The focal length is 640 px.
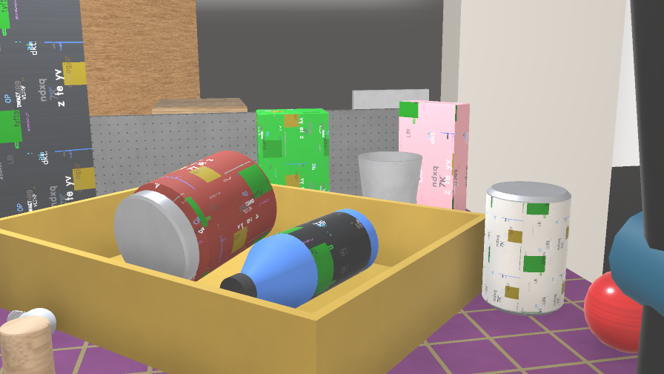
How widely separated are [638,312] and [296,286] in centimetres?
26.9

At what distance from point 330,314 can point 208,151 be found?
0.86 meters

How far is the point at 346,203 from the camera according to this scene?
714 mm

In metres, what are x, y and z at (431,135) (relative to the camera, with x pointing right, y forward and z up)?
(0.138, 0.883, 0.071)

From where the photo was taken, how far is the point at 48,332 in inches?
13.83

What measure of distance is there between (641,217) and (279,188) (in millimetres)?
464

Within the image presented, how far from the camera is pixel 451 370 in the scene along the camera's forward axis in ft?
1.57

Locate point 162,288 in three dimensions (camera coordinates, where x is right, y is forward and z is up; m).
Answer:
(-0.122, 0.461, -0.073)

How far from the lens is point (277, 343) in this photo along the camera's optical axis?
1.336 feet

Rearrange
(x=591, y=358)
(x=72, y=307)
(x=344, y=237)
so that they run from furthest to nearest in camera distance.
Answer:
(x=344, y=237) > (x=72, y=307) > (x=591, y=358)

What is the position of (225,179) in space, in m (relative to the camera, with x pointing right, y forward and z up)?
(-0.086, 0.518, 0.006)

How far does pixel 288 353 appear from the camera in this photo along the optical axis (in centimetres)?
40.3

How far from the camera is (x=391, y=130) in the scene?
50.48 inches

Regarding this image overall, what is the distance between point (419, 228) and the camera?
668 mm

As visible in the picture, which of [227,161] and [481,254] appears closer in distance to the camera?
[227,161]

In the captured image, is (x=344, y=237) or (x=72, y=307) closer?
(x=72, y=307)

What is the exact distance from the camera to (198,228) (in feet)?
1.58

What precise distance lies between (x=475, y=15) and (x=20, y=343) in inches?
96.25

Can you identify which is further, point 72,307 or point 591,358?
point 72,307

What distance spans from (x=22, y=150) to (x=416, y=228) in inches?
18.13

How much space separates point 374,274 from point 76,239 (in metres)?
0.32

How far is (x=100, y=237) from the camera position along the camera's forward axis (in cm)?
71.8

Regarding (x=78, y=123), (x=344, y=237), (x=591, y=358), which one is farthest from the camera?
(x=78, y=123)
